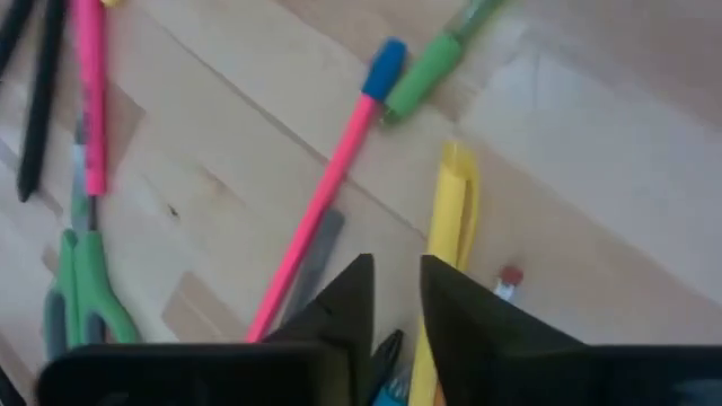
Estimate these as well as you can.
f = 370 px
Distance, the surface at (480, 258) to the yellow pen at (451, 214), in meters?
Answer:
0.022 m
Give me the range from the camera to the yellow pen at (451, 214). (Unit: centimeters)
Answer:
14.2 cm
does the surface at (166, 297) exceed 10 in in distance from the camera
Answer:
no
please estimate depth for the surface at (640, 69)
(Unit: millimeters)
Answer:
124 mm
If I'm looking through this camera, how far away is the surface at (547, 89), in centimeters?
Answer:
13.4 cm
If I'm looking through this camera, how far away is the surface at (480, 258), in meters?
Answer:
0.146 m
